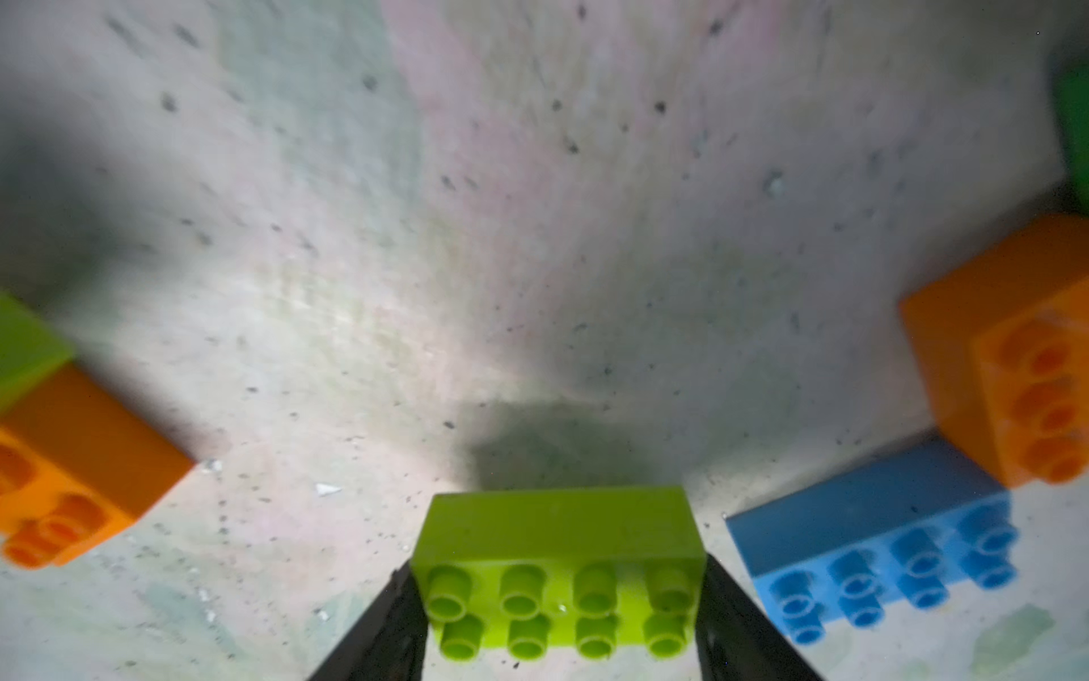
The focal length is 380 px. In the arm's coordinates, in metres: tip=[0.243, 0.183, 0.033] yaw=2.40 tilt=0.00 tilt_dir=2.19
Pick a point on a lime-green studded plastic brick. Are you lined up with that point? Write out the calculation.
Lime-green studded plastic brick: pixel (560, 525)
Where the gripper would land: (551, 569)
Error right in the picture ≈ 0.002 m
Error up in the picture ≈ 0.019 m
Picture right, in the arm's axes = (cos(yaw), sin(yaw)) = (cos(2.40), sin(2.40)) = (-0.737, 0.675)
Picture up, in the arm's axes = (-sin(yaw), cos(yaw)) = (-0.675, -0.737)
Move = error right × picture right + error up × picture up = 0.002 × (-0.737, 0.675) + 0.019 × (-0.675, -0.737) = (-0.014, -0.013) m
New position = tip + move = (0.243, 0.183) + (-0.014, -0.013) = (0.229, 0.170) m
Length of the move = √((-0.014)² + (-0.013)²) = 0.019 m
Lined up (within 0.02 m)? 0.019 < 0.02, so yes
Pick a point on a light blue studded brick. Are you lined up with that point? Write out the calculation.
Light blue studded brick: pixel (885, 530)
Where the gripper would land: (551, 569)
Error right in the picture ≈ 0.087 m
Error up in the picture ≈ 0.005 m
Picture right, in the arm's axes = (cos(yaw), sin(yaw)) = (cos(2.40), sin(2.40)) = (-0.737, 0.675)
Picture up, in the arm's axes = (-sin(yaw), cos(yaw)) = (-0.675, -0.737)
Move = error right × picture right + error up × picture up = 0.087 × (-0.737, 0.675) + 0.005 × (-0.675, -0.737) = (-0.067, 0.055) m
New position = tip + move = (0.243, 0.183) + (-0.067, 0.055) = (0.176, 0.238) m
Length of the move = √((-0.067)² + 0.055²) = 0.087 m
Lined up (within 0.02 m)? 0.087 ≥ 0.02, so no
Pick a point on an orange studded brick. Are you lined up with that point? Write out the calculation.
Orange studded brick: pixel (1003, 353)
Where the gripper would land: (551, 569)
Error right in the picture ≈ 0.087 m
Error up in the picture ≈ 0.055 m
Picture right, in the arm's axes = (cos(yaw), sin(yaw)) = (cos(2.40), sin(2.40)) = (-0.737, 0.675)
Picture up, in the arm's axes = (-sin(yaw), cos(yaw)) = (-0.675, -0.737)
Move = error right × picture right + error up × picture up = 0.087 × (-0.737, 0.675) + 0.055 × (-0.675, -0.737) = (-0.101, 0.018) m
New position = tip + move = (0.243, 0.183) + (-0.101, 0.018) = (0.142, 0.201) m
Length of the move = √((-0.101)² + 0.018²) = 0.103 m
Lined up (within 0.02 m)? 0.103 ≥ 0.02, so no
